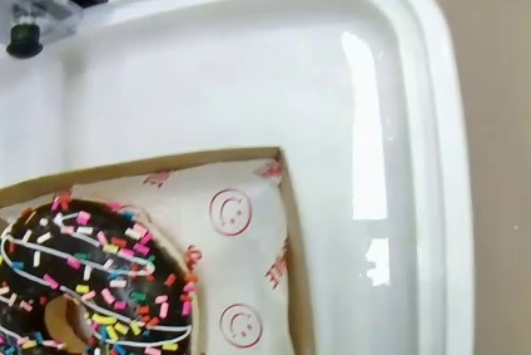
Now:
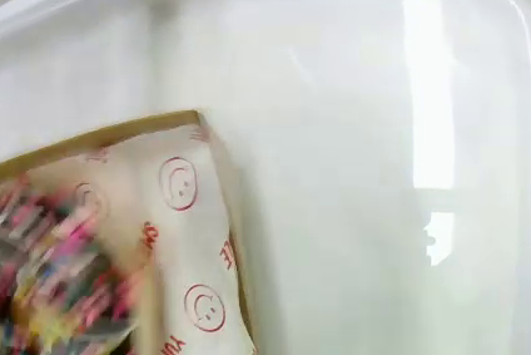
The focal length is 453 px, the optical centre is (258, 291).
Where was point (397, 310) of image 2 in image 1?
[265, 311]
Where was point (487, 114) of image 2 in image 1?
[335, 141]
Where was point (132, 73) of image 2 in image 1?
[48, 120]
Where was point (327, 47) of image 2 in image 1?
[202, 93]
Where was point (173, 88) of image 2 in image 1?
[81, 133]
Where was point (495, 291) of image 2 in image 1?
[349, 291]
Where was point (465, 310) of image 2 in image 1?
[323, 309]
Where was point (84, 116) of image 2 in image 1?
[11, 157]
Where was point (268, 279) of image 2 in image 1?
hidden
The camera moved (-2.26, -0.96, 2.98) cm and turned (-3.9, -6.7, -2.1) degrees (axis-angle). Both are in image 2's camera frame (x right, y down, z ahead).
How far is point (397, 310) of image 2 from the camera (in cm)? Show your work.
In image 1: (265, 311)
Lens distortion: small
With the camera's turn undone = (265, 311) rotated by (3.9, 6.7, 2.1) degrees = (318, 281)
Parallax in x = 318 - 397 = -79 px
Pixels from centre = 318 - 258 = 60 px
Depth = (focal length * move right - pixels from centre * move ahead) / parallax = (453 * (-2.26) - 60 * 2.98) / (-79) = (-1023.78 - 178.8) / (-79) = -1202.58 / (-79) = 15.2 cm
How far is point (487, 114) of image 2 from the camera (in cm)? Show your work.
In image 1: (335, 141)
Lens distortion: too large to triangulate
Depth by eye ≈ 12.2 cm
